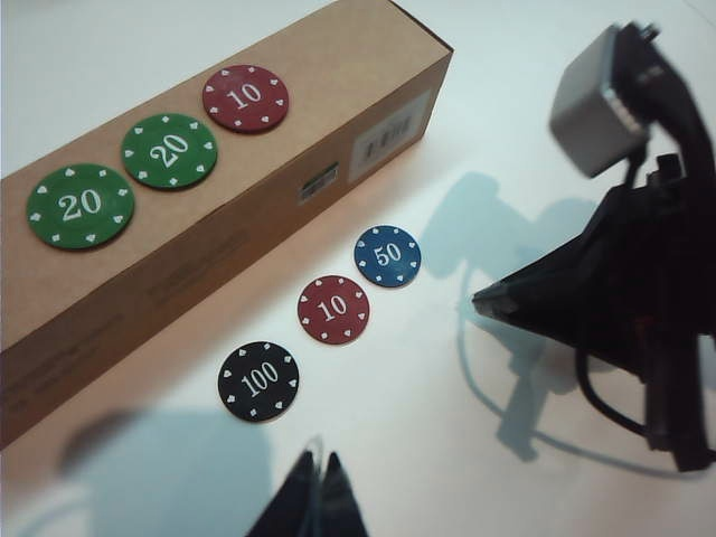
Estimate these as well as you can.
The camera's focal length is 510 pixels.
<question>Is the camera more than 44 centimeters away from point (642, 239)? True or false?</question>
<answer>False.</answer>
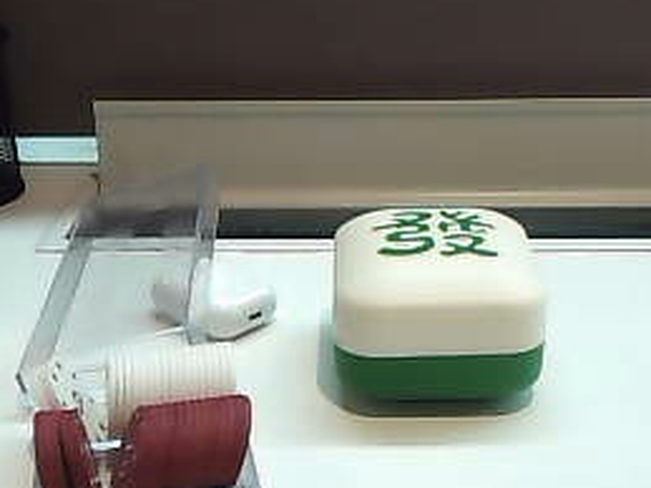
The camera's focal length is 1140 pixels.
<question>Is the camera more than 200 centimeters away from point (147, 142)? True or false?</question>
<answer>False.</answer>
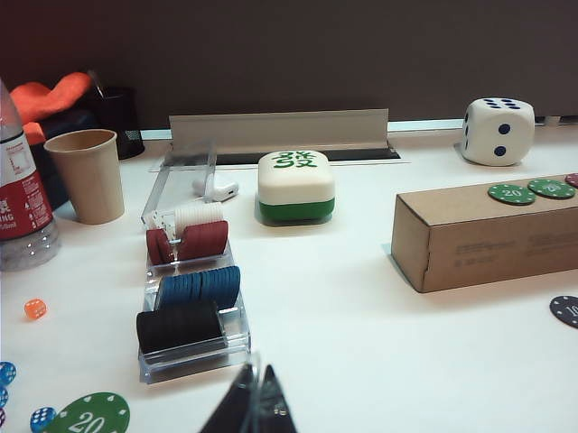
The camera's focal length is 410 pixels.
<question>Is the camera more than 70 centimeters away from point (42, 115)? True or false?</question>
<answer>False.</answer>
